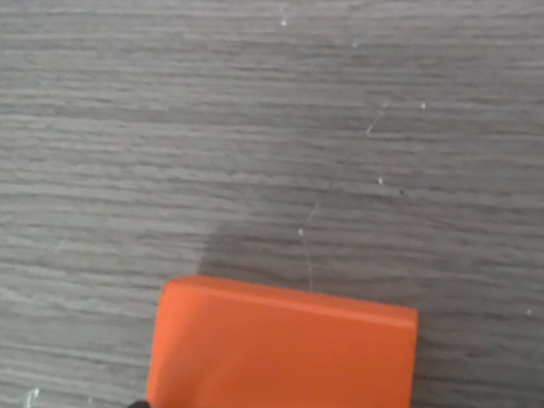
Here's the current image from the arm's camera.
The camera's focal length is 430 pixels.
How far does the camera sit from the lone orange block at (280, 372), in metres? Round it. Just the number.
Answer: 0.09
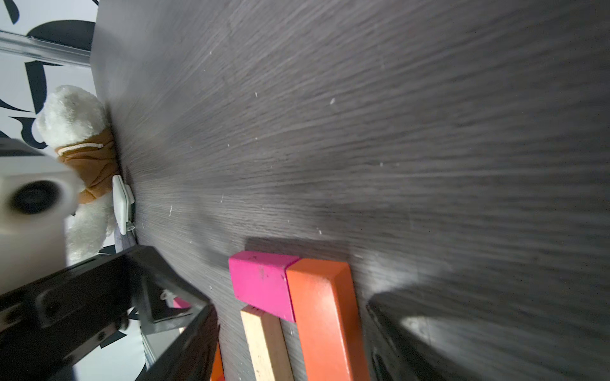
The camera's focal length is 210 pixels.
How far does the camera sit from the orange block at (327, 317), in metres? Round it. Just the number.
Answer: 0.09
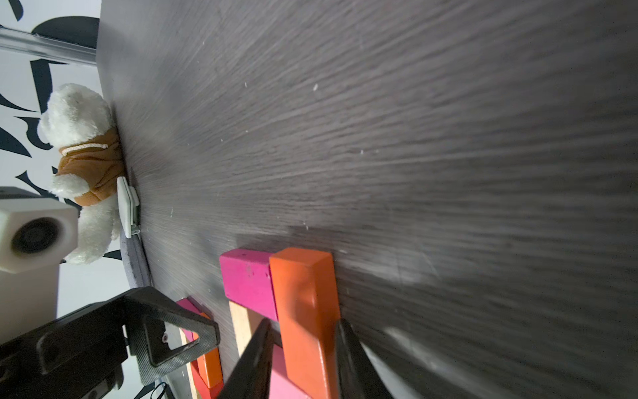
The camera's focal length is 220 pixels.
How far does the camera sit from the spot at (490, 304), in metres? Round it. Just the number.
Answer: 0.06
